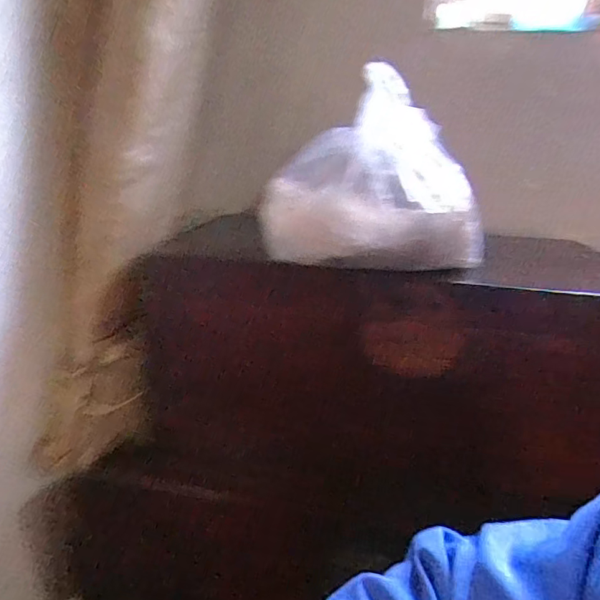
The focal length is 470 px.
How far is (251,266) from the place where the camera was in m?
0.677

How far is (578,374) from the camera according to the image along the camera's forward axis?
0.685 metres

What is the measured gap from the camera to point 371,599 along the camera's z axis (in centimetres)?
34.5

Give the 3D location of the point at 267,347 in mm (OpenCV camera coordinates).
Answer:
(-51, 75, 746)

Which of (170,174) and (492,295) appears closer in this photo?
(492,295)

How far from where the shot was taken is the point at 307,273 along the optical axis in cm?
66.7

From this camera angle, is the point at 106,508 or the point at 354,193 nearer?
the point at 354,193

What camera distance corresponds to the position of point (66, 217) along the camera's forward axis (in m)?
0.697

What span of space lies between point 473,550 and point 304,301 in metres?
0.404

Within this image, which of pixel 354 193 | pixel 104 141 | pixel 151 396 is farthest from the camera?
pixel 151 396

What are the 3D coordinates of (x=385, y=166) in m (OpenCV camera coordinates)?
(0.113, -0.178, 0.622)

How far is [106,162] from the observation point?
27.28 inches

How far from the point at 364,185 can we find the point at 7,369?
55.9 centimetres

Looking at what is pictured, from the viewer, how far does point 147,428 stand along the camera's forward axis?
758mm

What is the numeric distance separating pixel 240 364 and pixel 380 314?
0.789 feet

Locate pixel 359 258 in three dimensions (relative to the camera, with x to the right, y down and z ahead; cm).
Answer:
(8.0, -5.6, 63.5)

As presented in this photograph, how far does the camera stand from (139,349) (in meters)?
0.731

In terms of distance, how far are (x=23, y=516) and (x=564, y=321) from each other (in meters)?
0.830

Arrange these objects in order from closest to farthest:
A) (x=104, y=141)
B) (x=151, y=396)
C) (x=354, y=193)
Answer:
1. (x=354, y=193)
2. (x=104, y=141)
3. (x=151, y=396)

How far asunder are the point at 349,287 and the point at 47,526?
22.83 inches

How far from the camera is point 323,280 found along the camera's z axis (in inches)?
26.31

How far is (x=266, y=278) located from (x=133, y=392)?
280mm
